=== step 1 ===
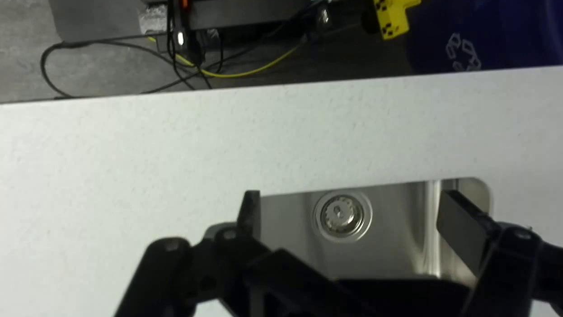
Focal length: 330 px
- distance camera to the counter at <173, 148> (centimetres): 44.3
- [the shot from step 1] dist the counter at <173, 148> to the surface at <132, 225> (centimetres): 12.4
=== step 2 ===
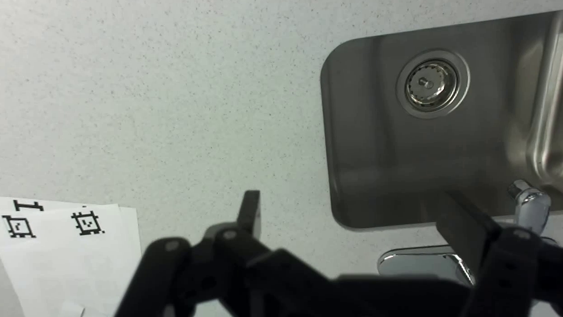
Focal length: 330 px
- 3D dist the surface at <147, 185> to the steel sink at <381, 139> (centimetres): 39.1
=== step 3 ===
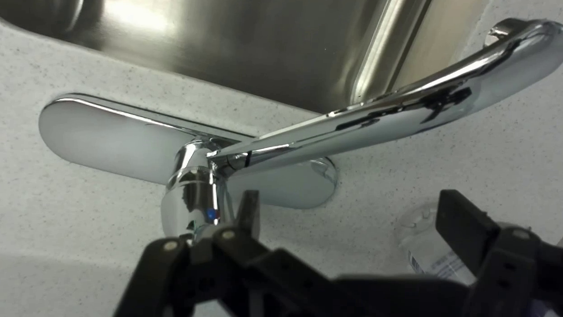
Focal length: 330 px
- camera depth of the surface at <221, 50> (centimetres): 40.8
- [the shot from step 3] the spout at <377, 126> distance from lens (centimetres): 17.3
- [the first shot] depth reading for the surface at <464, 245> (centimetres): 13.5
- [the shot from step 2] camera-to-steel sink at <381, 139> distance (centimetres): 58.9
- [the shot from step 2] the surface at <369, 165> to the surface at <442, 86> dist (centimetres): 18.1
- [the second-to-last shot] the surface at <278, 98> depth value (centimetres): 40.4
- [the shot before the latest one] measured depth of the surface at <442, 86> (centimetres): 55.9
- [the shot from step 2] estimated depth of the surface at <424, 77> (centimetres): 55.5
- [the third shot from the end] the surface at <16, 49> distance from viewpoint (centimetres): 119.6
